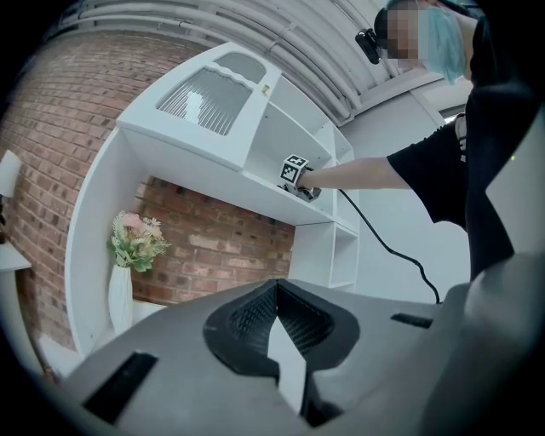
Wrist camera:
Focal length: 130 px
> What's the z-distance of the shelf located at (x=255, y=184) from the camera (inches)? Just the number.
12.6
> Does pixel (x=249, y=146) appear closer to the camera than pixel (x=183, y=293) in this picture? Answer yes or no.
yes
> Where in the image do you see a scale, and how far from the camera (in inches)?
no scale in this image
